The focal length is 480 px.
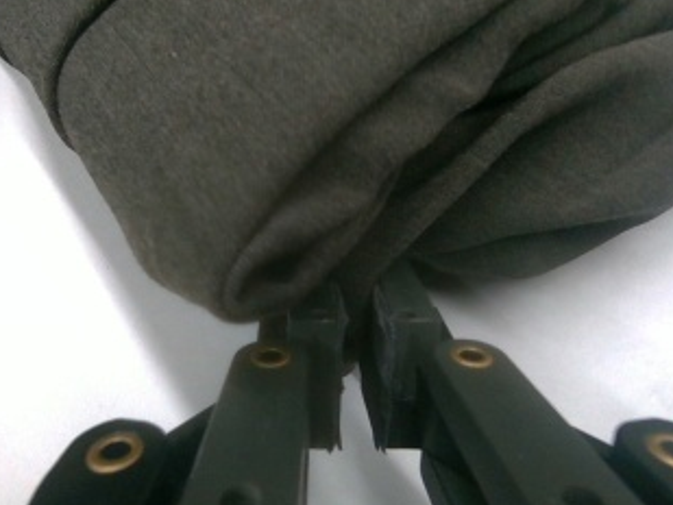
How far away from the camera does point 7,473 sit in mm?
111

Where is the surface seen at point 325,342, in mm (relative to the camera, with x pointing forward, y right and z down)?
(82, -2, 16)

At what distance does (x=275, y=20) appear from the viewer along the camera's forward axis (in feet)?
0.243

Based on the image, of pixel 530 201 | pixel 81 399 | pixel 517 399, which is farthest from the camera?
pixel 81 399

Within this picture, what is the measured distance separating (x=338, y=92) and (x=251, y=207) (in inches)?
0.89

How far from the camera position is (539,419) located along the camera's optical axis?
0.206 ft

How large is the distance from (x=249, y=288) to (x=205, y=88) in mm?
34

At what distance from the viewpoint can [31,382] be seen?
0.121 meters

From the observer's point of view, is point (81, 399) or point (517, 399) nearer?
point (517, 399)

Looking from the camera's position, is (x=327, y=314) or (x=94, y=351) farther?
(x=94, y=351)

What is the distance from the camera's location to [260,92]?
0.075 metres

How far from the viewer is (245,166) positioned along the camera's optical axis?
0.075m

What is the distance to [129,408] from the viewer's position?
0.393 feet

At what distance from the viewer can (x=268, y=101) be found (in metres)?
0.074

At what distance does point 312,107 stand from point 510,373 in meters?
0.050

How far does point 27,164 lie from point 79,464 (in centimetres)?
14.1

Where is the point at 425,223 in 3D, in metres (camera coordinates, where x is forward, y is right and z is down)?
(0.092, 0.017, -0.006)

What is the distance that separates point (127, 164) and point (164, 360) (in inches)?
2.59

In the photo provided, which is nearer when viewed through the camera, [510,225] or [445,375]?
[445,375]

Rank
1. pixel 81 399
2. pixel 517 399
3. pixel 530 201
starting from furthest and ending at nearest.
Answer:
pixel 81 399, pixel 530 201, pixel 517 399

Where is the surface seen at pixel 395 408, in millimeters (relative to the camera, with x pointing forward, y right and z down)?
(84, 10, 27)

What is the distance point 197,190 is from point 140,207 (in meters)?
0.011

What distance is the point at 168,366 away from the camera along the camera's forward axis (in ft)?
0.410
